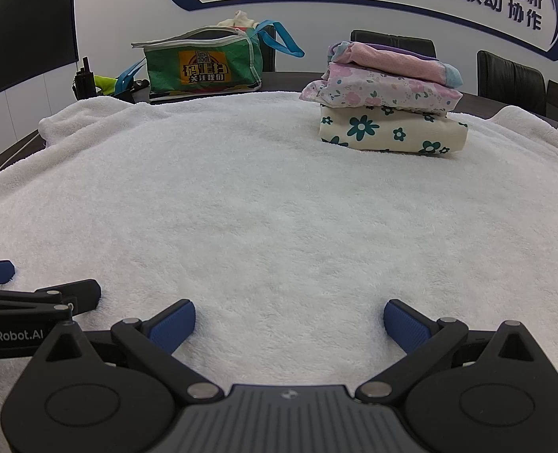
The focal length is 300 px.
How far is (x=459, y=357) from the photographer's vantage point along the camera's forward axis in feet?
0.26

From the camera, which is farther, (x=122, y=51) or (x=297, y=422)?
(x=122, y=51)

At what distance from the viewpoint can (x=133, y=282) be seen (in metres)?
0.17

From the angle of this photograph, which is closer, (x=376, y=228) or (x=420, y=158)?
(x=376, y=228)

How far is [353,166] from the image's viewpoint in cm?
27.9

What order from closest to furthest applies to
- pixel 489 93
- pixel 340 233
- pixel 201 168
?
1. pixel 340 233
2. pixel 201 168
3. pixel 489 93

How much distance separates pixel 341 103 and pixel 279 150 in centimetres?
8.4

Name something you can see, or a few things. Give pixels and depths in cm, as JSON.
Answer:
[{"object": "green bag", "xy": [204, 69], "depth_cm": 58.3}, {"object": "white towel", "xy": [276, 202], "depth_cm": 23.3}]

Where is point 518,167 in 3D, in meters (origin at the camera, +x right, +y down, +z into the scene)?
(0.325, -0.084, 0.299)

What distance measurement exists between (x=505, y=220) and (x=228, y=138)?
0.32m

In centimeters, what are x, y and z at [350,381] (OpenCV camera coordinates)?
(3.1, 6.9, 11.6)

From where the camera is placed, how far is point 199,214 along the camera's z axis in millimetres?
224

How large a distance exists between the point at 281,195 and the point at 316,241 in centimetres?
6.3

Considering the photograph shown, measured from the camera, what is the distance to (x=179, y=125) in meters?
0.41

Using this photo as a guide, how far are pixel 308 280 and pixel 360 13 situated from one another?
263.0 centimetres

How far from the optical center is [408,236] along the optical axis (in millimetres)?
193

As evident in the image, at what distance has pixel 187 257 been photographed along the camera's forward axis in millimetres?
185

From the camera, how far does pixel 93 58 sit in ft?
6.71
